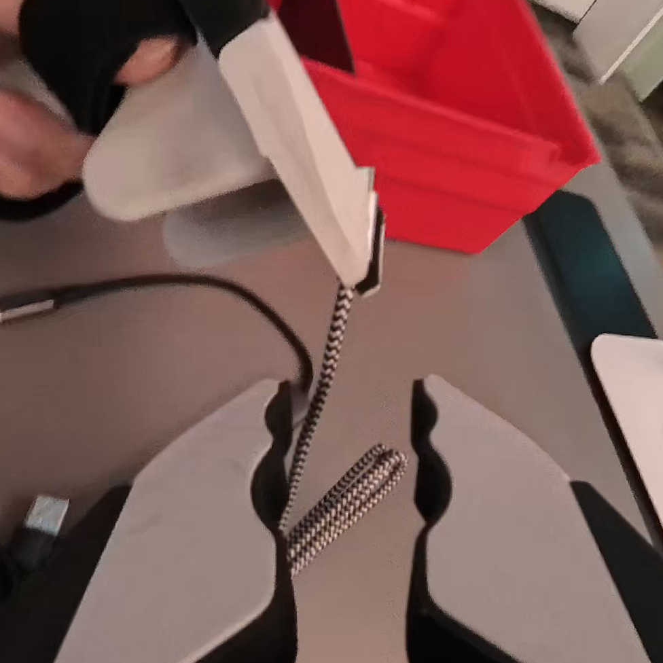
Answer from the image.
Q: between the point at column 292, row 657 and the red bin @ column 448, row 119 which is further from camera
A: the red bin @ column 448, row 119
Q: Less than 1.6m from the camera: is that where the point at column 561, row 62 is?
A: nope
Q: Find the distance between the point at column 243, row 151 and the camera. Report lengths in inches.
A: 5.3in
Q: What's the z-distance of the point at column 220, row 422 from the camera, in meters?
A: 0.110m
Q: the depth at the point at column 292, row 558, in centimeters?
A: 19.7cm
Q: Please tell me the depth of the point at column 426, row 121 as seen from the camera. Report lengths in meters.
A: 0.291m
